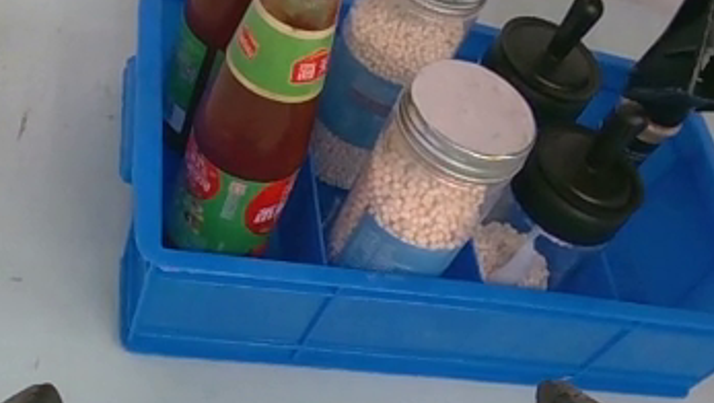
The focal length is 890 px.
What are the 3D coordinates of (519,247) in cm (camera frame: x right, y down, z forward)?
(8.3, 2.5, 46.0)

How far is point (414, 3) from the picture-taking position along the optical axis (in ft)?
1.413

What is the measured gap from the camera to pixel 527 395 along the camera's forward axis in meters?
0.488

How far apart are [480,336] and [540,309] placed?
39mm

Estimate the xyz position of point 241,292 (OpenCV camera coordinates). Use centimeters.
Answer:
(-5.1, 4.1, 38.6)

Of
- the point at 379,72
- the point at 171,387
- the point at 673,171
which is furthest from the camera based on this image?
the point at 673,171

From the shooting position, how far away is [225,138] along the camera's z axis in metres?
0.382

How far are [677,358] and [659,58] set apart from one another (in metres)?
0.163

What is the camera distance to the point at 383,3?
441 millimetres

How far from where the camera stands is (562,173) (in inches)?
17.01

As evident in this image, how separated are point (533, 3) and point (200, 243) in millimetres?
424

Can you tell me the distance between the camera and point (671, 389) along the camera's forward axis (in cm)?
51.9

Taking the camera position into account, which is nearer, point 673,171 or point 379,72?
point 379,72

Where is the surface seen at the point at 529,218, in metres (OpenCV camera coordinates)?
(0.084, 0.010, 0.441)

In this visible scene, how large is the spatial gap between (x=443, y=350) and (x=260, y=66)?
0.179m

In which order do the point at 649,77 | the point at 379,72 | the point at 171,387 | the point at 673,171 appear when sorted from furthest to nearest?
the point at 673,171 → the point at 649,77 → the point at 379,72 → the point at 171,387

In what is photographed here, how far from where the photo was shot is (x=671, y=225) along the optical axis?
0.559 meters

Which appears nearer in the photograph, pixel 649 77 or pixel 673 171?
pixel 649 77

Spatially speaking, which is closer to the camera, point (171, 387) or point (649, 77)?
point (171, 387)

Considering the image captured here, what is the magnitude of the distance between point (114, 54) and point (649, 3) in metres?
0.492

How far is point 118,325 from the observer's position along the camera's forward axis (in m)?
0.421

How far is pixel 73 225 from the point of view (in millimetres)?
448

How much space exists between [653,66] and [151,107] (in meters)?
0.275
